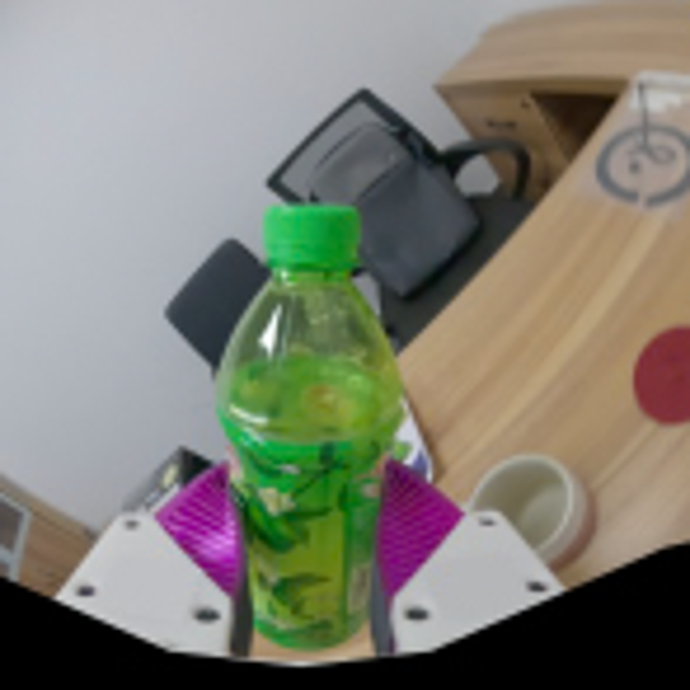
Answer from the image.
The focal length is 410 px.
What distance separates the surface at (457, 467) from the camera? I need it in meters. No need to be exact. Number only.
0.36
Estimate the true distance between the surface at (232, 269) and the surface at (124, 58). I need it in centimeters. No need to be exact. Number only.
87
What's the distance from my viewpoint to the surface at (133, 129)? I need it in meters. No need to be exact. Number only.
1.15
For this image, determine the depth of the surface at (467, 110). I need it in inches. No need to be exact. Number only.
40
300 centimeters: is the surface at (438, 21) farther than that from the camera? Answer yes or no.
No
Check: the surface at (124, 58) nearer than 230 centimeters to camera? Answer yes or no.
Yes
